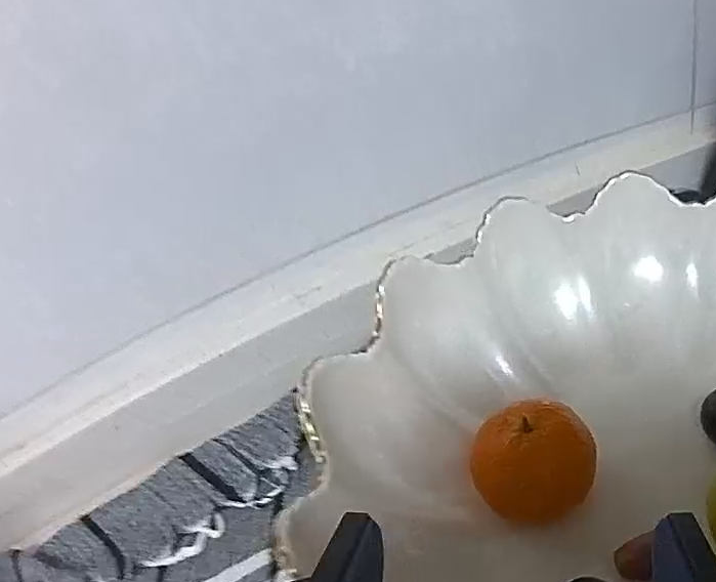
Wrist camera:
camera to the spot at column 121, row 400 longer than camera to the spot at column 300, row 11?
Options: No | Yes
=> Yes
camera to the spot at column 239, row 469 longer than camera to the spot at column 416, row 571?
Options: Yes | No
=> Yes
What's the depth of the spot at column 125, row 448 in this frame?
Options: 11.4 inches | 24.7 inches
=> 11.4 inches
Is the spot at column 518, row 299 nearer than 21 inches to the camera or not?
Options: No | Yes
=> Yes
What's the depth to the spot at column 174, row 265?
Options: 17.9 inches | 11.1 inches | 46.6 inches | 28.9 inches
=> 11.1 inches
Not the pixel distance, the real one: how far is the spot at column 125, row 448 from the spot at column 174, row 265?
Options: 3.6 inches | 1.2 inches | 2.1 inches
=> 3.6 inches
